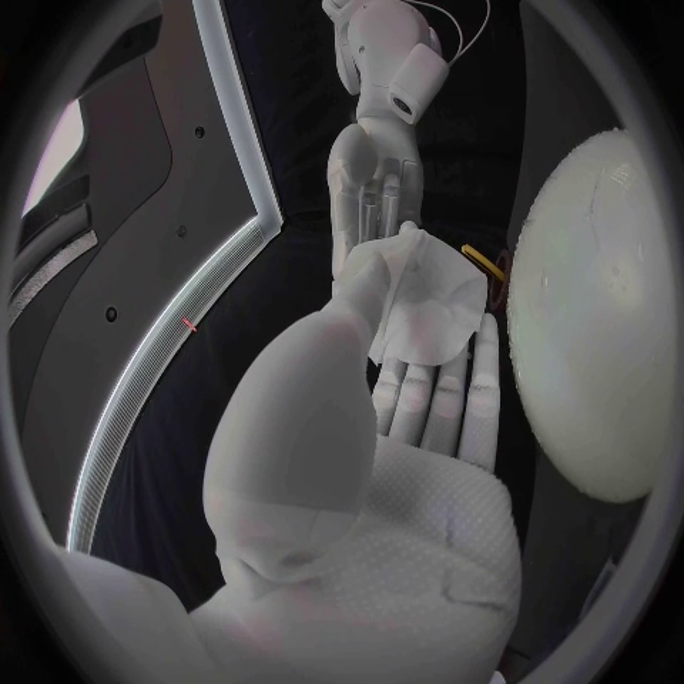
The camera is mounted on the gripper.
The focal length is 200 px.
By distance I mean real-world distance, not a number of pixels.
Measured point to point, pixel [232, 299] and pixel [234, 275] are 20.9 centimeters apart.
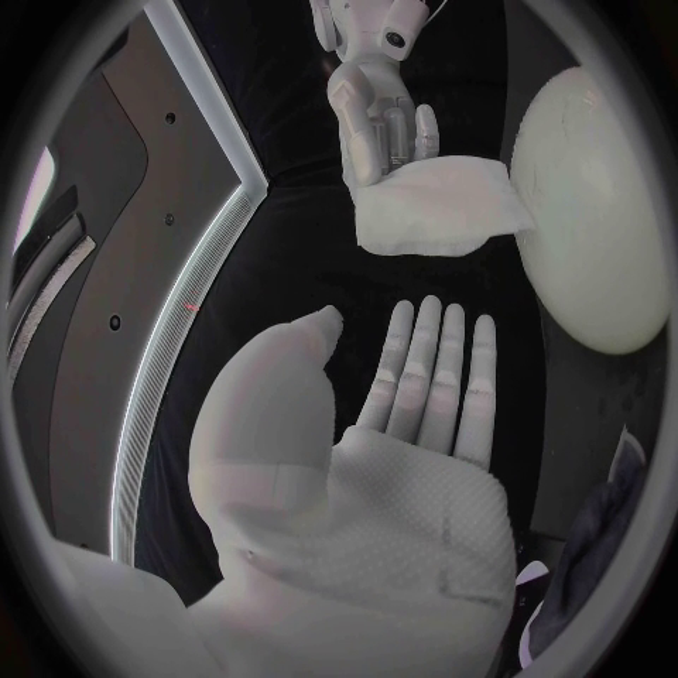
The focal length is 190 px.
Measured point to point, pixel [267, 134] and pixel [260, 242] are 58.9 centimeters apart.
